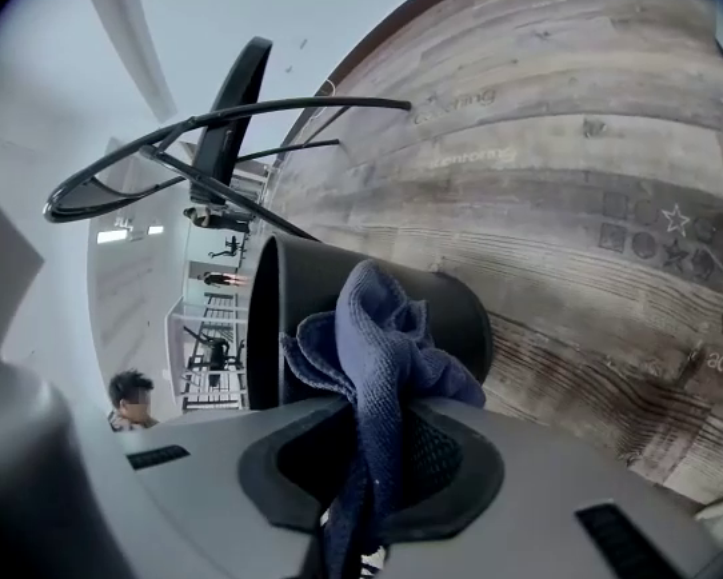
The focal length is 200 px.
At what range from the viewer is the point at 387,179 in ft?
1.507

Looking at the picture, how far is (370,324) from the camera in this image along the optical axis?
8.7 cm

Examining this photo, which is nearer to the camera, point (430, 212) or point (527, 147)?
point (527, 147)

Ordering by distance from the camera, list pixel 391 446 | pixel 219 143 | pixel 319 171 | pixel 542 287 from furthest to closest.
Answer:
pixel 319 171, pixel 219 143, pixel 542 287, pixel 391 446

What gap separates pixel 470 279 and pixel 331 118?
0.545 meters

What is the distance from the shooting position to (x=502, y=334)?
0.723ft

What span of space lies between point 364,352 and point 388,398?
0.022m

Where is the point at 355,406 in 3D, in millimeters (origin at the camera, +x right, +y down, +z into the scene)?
(-3, 53, 85)

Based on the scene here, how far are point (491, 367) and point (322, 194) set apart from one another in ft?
2.813

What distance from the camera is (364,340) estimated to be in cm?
8.2

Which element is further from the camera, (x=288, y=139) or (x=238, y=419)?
(x=288, y=139)

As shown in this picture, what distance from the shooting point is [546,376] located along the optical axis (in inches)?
6.59

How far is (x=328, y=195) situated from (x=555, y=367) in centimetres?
82.5

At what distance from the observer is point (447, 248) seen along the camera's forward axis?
305 millimetres

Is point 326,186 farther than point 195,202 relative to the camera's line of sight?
Yes

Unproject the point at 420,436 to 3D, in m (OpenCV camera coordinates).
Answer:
(0.024, 0.063, 0.072)

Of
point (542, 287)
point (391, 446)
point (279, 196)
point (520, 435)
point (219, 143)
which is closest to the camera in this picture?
point (520, 435)

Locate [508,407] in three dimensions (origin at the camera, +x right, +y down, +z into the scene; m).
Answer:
(0.184, 0.150, 0.195)

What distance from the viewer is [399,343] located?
8.3 centimetres

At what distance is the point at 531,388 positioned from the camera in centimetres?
17.8

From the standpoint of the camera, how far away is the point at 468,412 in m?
0.070

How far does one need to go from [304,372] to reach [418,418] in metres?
0.058

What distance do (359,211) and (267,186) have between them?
9.739ft
